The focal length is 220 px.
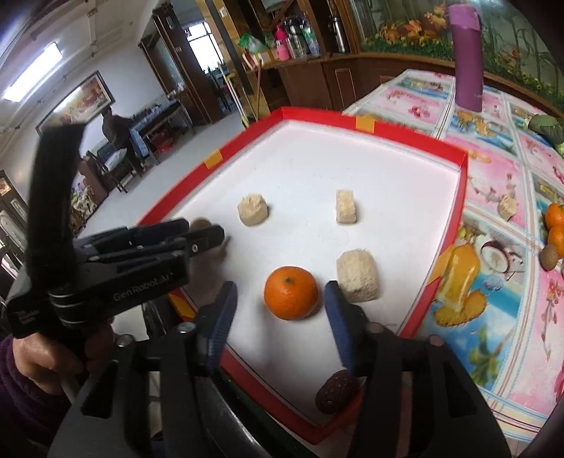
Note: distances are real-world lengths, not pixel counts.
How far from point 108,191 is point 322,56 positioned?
3.93 meters

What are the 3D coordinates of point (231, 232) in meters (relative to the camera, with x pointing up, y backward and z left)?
(0.000, -0.196, 0.044)

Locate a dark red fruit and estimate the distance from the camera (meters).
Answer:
(337,391), 0.087 meters

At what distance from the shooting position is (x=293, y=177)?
22.1cm

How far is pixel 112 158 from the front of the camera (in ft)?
8.22

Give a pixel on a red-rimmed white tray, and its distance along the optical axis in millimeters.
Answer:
[363,123], 221 millimeters

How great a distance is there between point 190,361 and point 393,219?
0.545 feet

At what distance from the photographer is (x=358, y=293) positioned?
0.12 m

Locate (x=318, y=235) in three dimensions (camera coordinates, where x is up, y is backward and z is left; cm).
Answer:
(-0.2, -16.9, -3.0)

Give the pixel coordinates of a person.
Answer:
(116, 130)

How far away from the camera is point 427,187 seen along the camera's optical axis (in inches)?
6.56

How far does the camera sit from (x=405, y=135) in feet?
0.63

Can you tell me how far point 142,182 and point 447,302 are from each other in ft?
11.43

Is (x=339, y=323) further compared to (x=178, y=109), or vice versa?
(x=178, y=109)

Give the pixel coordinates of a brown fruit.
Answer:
(201, 224)

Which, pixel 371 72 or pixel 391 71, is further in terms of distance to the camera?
pixel 371 72

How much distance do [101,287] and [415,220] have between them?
211 mm

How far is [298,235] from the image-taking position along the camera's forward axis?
174mm

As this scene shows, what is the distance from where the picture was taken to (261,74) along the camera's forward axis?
62.40 inches

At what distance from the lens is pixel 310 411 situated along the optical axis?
96mm

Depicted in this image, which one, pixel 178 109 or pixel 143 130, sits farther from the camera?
pixel 178 109
